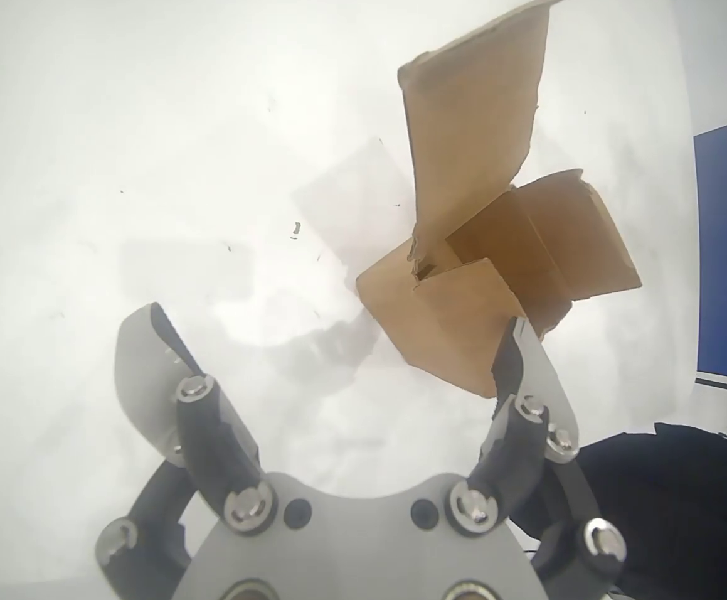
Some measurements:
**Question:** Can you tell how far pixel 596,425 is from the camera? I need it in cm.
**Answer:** 30.1

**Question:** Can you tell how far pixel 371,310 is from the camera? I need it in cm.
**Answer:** 21.1

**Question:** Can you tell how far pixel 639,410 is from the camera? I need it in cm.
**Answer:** 32.6

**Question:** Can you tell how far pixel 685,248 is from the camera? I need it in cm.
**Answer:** 35.1

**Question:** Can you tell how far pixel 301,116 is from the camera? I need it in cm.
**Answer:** 20.1

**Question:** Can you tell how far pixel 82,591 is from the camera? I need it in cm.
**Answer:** 15.4

